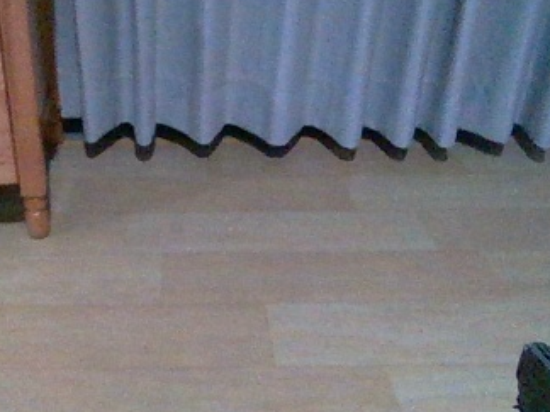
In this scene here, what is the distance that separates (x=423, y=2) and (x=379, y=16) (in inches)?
3.13

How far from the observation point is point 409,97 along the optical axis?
136.3 centimetres

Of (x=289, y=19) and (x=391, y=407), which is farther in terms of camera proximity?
(x=289, y=19)

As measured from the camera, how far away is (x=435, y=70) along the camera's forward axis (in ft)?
4.48

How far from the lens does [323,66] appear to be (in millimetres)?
1329

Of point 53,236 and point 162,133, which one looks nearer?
point 53,236

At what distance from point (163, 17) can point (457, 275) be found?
2.200 ft

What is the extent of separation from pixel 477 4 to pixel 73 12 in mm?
720

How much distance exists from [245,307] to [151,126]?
484 mm

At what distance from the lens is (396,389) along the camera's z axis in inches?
34.30

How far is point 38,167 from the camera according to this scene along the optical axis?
0.98 meters

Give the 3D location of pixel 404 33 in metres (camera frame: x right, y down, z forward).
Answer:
(0.239, -0.325, 1.315)

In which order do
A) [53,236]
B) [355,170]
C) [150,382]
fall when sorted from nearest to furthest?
[150,382], [53,236], [355,170]

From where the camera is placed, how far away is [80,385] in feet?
2.69

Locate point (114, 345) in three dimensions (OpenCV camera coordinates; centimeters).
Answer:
(-21.6, 18.8, 88.9)

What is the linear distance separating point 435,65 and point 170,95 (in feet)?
1.69

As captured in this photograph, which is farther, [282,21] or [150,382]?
[282,21]

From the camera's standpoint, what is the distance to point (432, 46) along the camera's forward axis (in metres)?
1.33

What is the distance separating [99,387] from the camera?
82.0 centimetres

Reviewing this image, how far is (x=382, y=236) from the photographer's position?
1.17 metres

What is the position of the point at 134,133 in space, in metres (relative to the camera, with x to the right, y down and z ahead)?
(-0.281, -0.146, 1.332)

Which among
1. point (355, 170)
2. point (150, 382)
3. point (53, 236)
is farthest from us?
point (355, 170)

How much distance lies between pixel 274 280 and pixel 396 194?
1.188 feet
